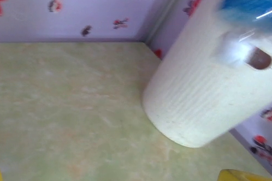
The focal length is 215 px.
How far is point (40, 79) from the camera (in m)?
0.481
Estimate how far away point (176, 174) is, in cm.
45.7
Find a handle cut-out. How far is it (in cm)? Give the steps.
Pixel: (259, 58)
Opposite edges: (251, 54), (269, 66)
Size in pixels = √((269 − 251)² + (66 − 54)²) = 22 px
True size ≈ 3.4 cm
Distance = focal length × true size / size in pixels = 215 × 3.4 / 22 = 33.2 cm
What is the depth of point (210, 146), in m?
0.572
